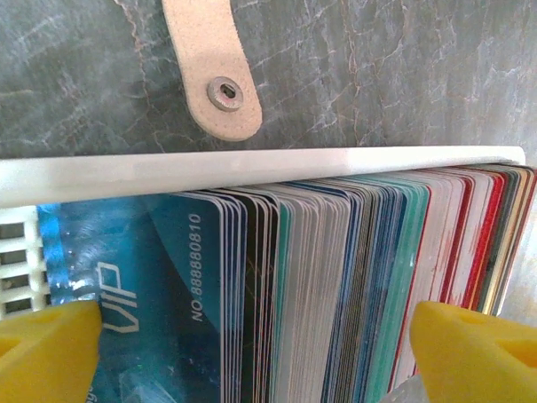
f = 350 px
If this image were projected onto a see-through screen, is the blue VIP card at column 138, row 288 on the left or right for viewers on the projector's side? Left
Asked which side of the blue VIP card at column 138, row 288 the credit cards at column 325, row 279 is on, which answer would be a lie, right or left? Left
